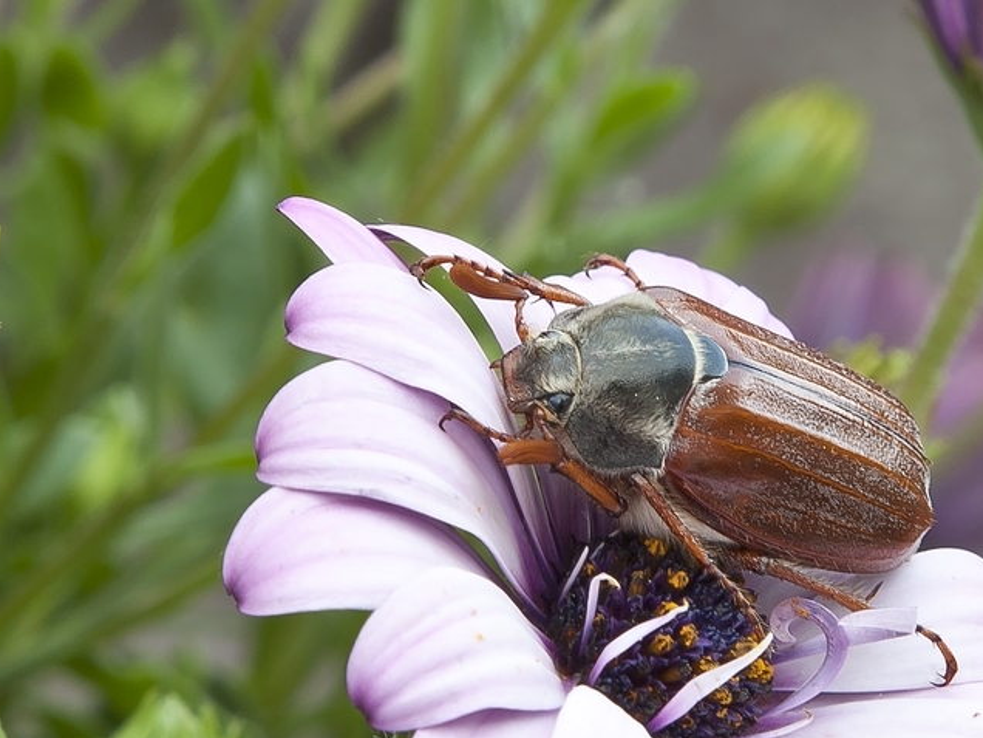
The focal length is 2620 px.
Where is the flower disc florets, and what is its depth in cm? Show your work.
Position in the image: (659, 647)
Opposite edges: (577, 570), (758, 721)
Apparent span = sqrt((758 - 577)**2 + (721 - 570)**2) = 236 px
Real span ~ 1.4 cm
Depth = focal length * real span / apparent span = 2620 * 1.4 / 236 = 15.5 cm
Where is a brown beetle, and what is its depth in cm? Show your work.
Position in the image: (711, 432)
Opposite edges: (413, 269), (920, 536)
Apparent span = sqrt((920 - 413)**2 + (536 - 269)**2) = 573 px
Real span ~ 3.2 cm
Depth = focal length * real span / apparent span = 2620 * 3.2 / 573 = 14.6 cm
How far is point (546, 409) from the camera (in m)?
0.14
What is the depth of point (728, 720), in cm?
15.1
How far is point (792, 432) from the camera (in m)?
0.15
